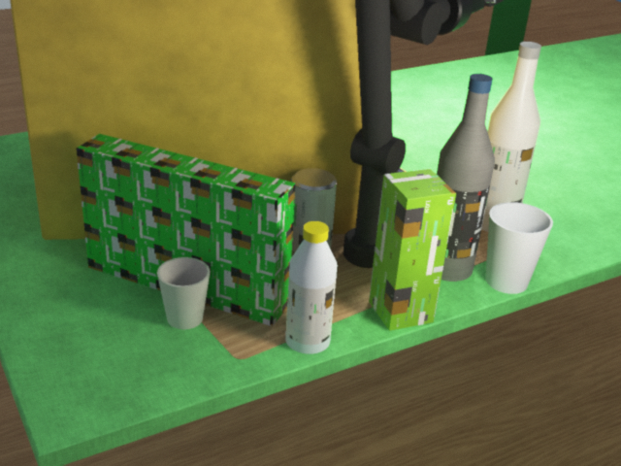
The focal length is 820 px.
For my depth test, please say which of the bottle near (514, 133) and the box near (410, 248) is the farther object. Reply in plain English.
Of the two, the bottle near (514, 133) and the box near (410, 248), the farther is the bottle.
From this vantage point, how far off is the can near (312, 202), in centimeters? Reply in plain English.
The can near (312, 202) sits 118.2cm from the camera.
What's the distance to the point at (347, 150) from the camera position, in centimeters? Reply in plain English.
Looking through the camera, the point at (347, 150) is about 122.3cm away.
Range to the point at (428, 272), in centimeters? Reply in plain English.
Measured from the camera, the point at (428, 272) is 106.6cm away.
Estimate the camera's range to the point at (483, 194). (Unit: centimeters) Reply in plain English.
The depth of the point at (483, 194) is 114.0cm.
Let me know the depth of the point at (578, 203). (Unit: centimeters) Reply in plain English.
The camera is separated from the point at (578, 203) by 143.4cm.
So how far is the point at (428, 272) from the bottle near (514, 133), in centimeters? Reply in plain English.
As the crow flies, the point at (428, 272) to the bottle near (514, 133) is 30.6cm.
